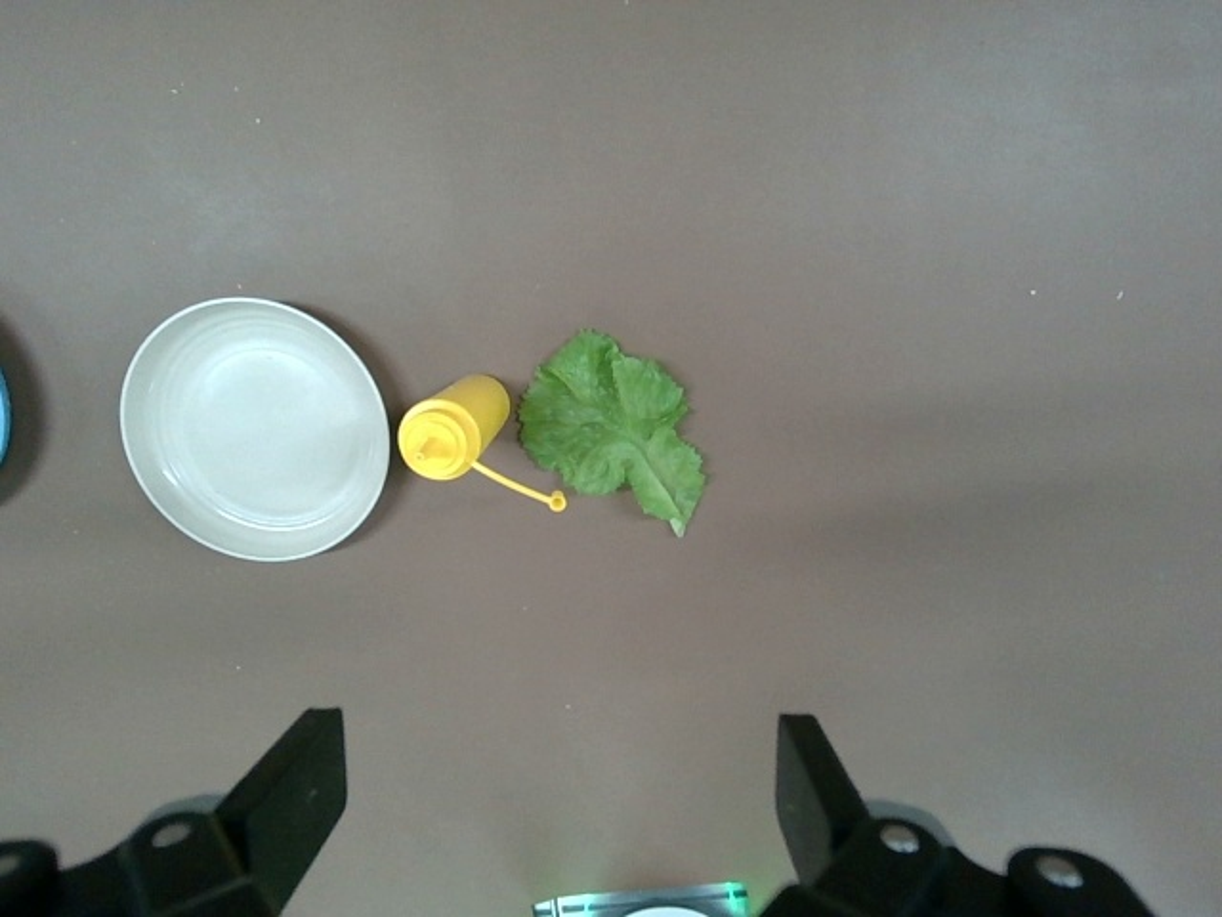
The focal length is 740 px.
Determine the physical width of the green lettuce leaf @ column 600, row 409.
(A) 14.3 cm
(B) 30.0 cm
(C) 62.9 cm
A
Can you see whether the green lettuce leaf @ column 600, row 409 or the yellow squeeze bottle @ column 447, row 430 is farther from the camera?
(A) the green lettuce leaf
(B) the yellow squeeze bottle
A
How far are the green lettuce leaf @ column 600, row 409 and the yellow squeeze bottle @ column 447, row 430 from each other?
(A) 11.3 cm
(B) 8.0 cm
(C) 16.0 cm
C
